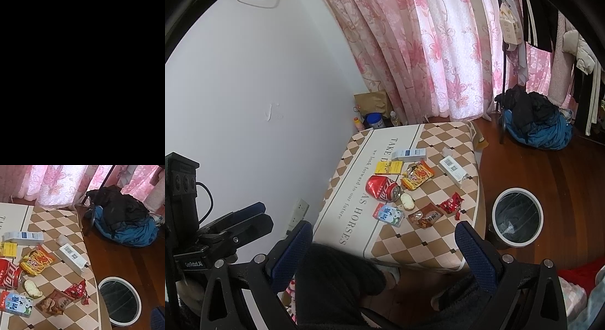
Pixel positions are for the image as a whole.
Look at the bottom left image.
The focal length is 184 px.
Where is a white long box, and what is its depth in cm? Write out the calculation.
Position in the image: (74, 257)
Edges: (60, 247), (84, 270)
Apparent size = √((84 - 60)² + (270 - 247)²) = 33 px
Physical size ≈ 11.0 cm
Distance = focal length × physical size / apparent size = 184 × 11.0 / 33 = 61.3 cm
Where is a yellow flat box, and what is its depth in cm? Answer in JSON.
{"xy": [1, 248], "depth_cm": 54.4}
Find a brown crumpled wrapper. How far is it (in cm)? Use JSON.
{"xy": [54, 305], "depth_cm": 47.8}
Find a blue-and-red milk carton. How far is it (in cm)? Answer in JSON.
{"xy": [15, 304], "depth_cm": 43.4}
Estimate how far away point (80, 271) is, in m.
0.587
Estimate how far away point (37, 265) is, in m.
0.553
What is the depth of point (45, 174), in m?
1.189
